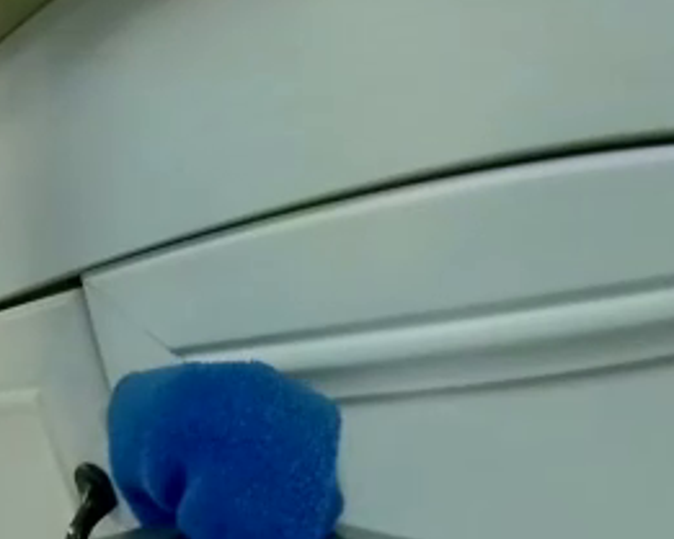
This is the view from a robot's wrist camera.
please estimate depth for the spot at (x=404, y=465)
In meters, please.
0.103 meters

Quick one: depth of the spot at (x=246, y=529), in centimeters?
7.1 centimeters

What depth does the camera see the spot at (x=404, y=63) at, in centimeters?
9.2 centimeters

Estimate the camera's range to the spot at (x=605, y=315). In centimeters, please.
9.1 centimeters

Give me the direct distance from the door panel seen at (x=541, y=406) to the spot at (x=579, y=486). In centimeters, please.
3.1 centimeters

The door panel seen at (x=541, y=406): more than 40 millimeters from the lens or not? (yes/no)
yes

